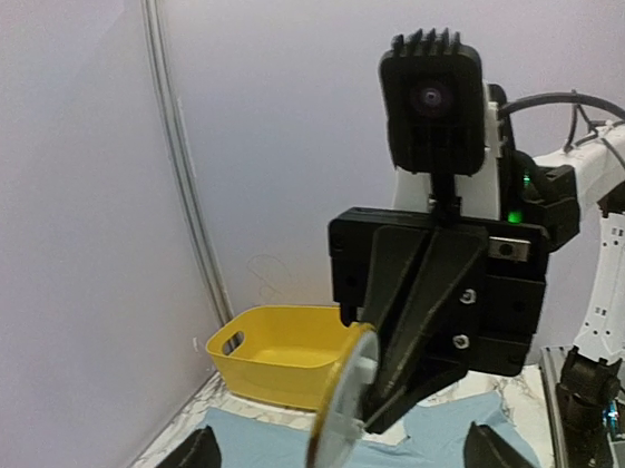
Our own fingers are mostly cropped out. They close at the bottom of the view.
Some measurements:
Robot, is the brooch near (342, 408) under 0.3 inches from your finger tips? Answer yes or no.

No

